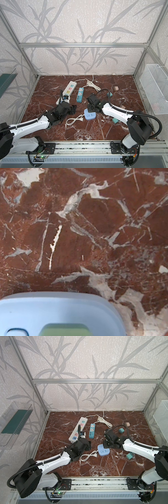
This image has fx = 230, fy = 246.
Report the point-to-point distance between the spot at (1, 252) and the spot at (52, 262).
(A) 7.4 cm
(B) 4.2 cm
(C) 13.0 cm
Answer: B
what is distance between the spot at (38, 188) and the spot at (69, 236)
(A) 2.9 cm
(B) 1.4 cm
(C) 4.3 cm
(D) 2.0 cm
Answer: C
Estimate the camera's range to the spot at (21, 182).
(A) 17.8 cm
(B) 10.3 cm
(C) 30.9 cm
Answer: A
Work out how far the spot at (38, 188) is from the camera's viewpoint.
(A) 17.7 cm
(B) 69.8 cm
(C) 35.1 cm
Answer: A
